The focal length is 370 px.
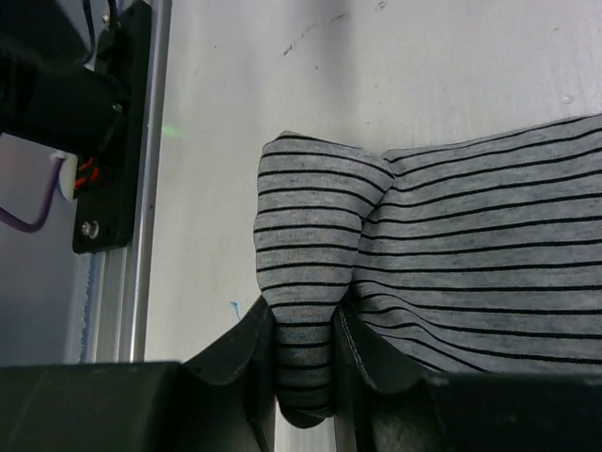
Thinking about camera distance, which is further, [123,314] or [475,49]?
[123,314]

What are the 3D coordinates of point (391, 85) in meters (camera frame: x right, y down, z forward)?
(0.035, -0.061, 0.154)

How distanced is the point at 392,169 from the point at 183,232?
139 millimetres

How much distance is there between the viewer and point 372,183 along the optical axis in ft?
0.41

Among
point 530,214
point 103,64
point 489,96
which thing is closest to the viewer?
point 530,214

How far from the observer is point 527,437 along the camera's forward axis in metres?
0.03

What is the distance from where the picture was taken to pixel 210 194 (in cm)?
21.3

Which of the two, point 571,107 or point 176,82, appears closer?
point 571,107

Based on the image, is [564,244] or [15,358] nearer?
[564,244]

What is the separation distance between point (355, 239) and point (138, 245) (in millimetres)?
179

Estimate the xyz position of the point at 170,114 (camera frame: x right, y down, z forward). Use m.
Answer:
(-0.094, -0.080, 0.252)

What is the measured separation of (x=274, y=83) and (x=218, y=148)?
0.05m

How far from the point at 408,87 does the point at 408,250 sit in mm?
69

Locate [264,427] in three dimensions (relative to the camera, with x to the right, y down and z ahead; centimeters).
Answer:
(-1.2, 5.1, 9.7)

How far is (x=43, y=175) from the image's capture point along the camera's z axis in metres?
0.36

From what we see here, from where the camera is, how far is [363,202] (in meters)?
0.12

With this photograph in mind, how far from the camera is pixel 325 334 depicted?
113 mm

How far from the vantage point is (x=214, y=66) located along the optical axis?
0.23m

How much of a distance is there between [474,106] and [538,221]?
50mm

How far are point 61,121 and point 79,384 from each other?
0.853 feet

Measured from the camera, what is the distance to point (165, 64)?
0.892ft

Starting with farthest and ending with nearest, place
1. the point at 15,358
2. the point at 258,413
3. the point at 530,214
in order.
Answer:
the point at 15,358 > the point at 530,214 > the point at 258,413

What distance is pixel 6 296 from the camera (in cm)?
37.9
